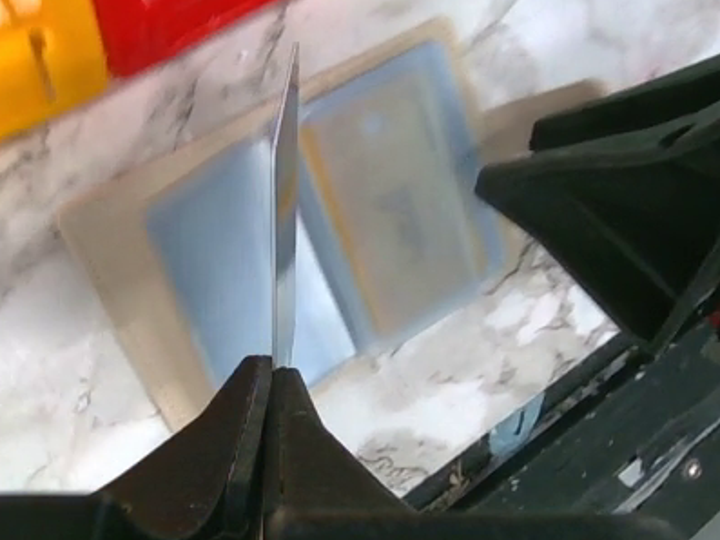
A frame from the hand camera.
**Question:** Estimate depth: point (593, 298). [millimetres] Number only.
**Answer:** 225

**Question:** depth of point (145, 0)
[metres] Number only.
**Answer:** 0.168

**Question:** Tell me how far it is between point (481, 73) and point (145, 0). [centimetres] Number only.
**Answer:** 15.1

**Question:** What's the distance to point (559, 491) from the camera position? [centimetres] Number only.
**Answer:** 35.6

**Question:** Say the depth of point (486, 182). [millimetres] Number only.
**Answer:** 246

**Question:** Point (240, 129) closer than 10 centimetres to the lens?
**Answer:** nope

